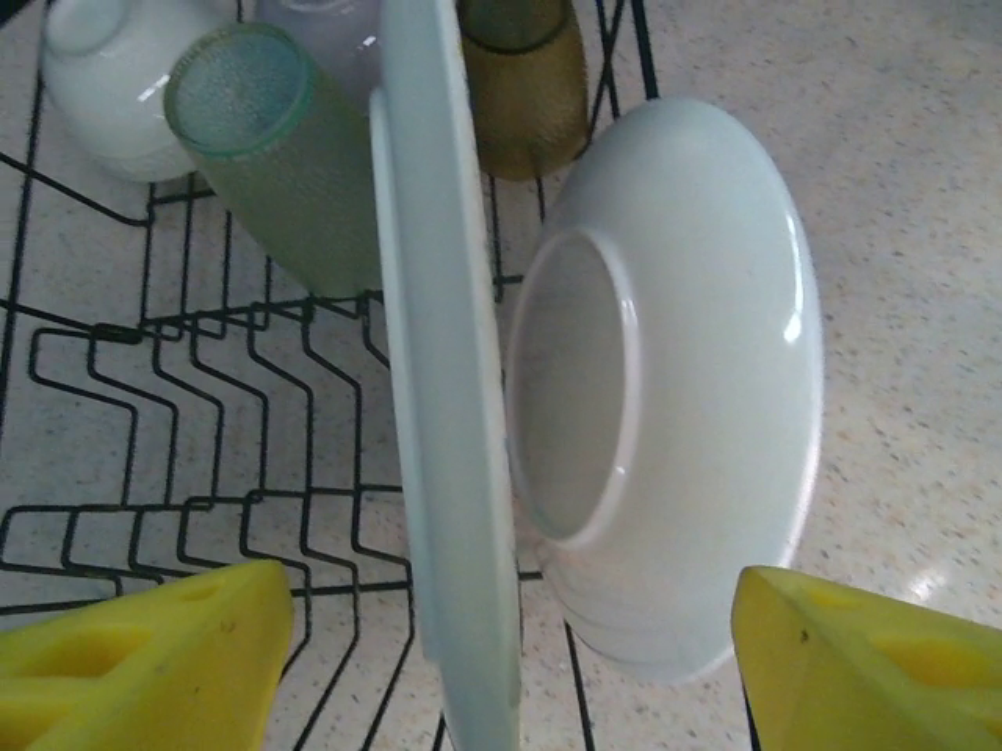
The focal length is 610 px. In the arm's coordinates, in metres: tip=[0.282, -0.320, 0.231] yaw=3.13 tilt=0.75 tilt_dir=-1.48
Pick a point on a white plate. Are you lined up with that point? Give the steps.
White plate: at (666, 363)
Going straight down, the gripper lands at: (509, 598)
Offset right in the picture ≈ 0.034 m
Offset up in the picture ≈ 0.053 m
Picture right, in the arm's axes = (cos(yaw), sin(yaw)) = (cos(3.13), sin(3.13)) = (-1.000, 0.012)
Picture up, in the arm's axes = (-sin(yaw), cos(yaw)) = (-0.012, -1.000)
Move = offset right * picture right + offset up * picture up = 0.034 * (-1.000, 0.012) + 0.053 * (-0.012, -1.000) = (-0.035, -0.053) m
Target = tip + move = (0.282, -0.320) + (-0.035, -0.053) = (0.247, -0.373) m
Length of the move = sqrt((-0.035)^2 + (-0.053)^2) = 0.064 m
Lined up (within 0.02 m)? 0.064 >= 0.02, so no
